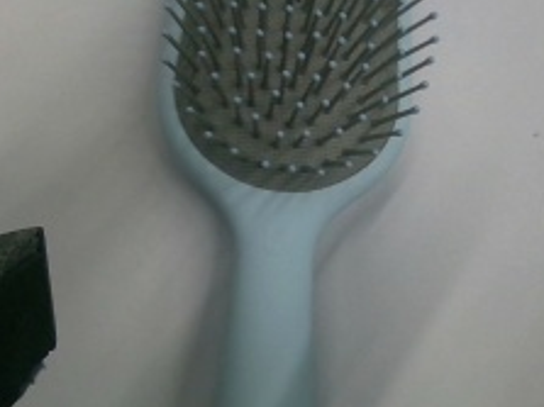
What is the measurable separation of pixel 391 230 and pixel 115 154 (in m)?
0.085

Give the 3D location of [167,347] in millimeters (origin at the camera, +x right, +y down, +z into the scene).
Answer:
(-29, 40, 146)

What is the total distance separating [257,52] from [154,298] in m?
0.074

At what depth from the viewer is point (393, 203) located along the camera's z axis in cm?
16.1

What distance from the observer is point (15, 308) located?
7.5 centimetres

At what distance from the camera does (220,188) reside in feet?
0.391

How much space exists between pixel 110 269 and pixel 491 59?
0.138 m

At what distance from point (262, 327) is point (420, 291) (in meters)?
0.068

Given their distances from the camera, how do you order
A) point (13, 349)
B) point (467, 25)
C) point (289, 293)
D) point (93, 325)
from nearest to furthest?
point (13, 349) < point (289, 293) < point (93, 325) < point (467, 25)

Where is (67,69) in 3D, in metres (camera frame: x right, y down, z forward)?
(-0.064, -0.042, 0.164)

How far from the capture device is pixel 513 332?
0.154 metres

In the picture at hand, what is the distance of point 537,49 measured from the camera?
17.8 centimetres

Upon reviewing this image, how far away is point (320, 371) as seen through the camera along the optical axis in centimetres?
14.7

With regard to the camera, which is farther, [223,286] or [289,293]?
[223,286]

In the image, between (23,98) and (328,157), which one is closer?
(328,157)

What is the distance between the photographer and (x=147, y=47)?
0.168 meters

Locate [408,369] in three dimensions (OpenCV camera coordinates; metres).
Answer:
(0.038, 0.047, 0.149)

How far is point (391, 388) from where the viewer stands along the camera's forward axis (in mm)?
147

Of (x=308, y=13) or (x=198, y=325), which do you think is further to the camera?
(x=198, y=325)

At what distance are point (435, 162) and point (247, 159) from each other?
0.244ft

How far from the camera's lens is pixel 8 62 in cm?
16.3

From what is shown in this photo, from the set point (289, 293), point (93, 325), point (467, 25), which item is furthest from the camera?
point (467, 25)

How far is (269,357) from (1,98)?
0.386ft
